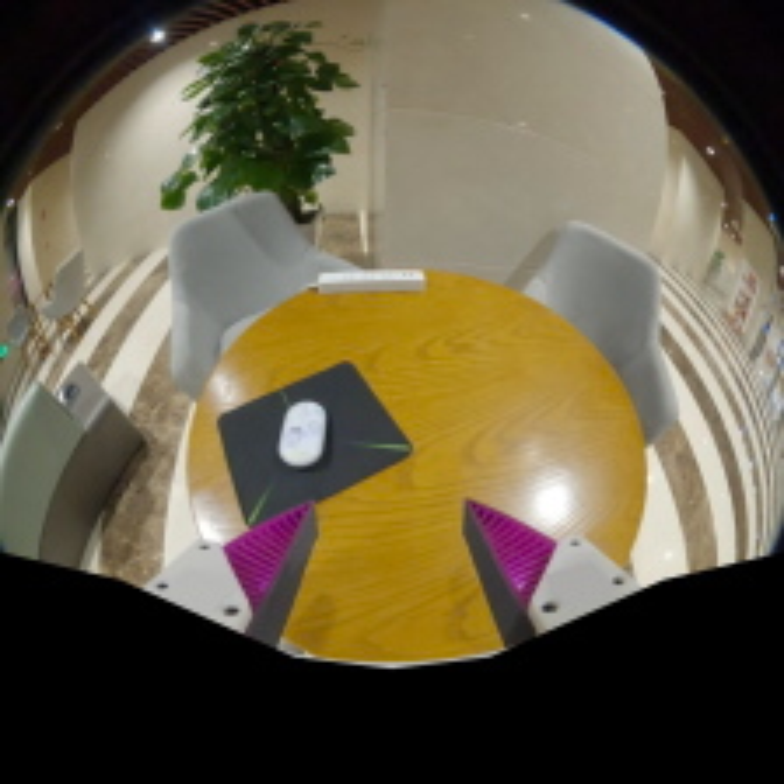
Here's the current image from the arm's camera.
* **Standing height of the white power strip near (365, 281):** 1.1 inches.
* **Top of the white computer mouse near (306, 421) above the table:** 1.2 inches.
